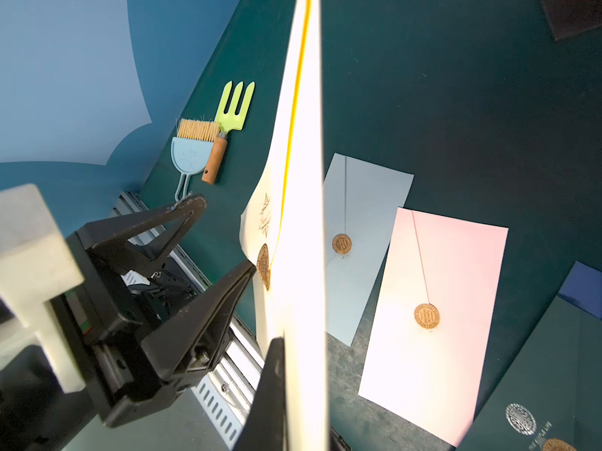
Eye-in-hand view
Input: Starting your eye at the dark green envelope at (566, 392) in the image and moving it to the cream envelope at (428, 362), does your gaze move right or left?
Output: Left.
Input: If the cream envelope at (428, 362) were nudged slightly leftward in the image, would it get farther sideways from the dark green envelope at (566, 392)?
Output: Yes.
